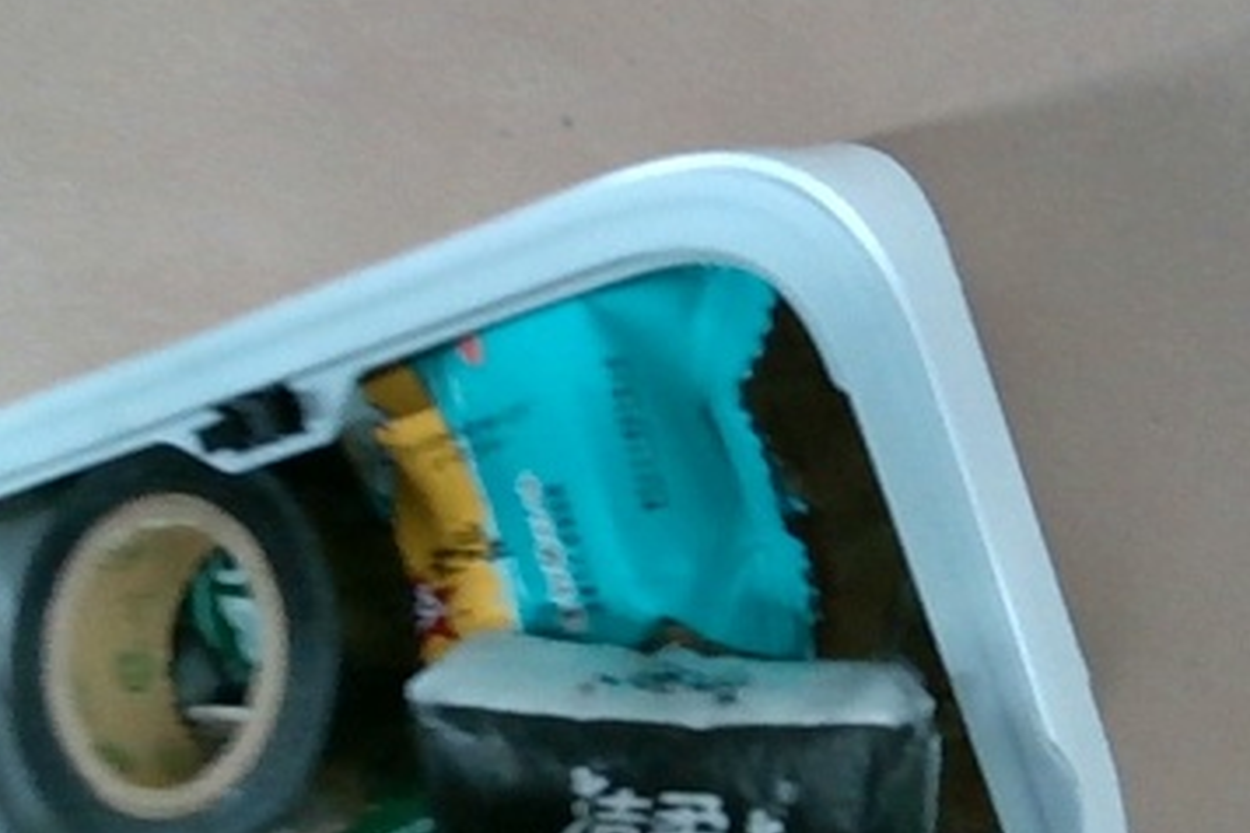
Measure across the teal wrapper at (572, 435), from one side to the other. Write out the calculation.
Actual size ≈ 3.9 cm
Edges: (555, 305), (599, 642)
Apparent size = √((599 - 555)² + (642 - 305)²) = 340 px
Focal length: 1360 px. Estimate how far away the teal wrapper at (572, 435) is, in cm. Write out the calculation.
Distance = focal length · actual size / apparent size = 1360 · 3.9 / 340 = 15.6 cm
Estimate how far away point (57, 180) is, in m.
0.287
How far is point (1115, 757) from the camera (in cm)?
26.0
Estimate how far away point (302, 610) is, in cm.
15.6
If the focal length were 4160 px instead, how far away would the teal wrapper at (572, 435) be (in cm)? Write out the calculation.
Distance = focal length · actual size / apparent size = 4160 · 3.9 / 340 = 47.7 cm
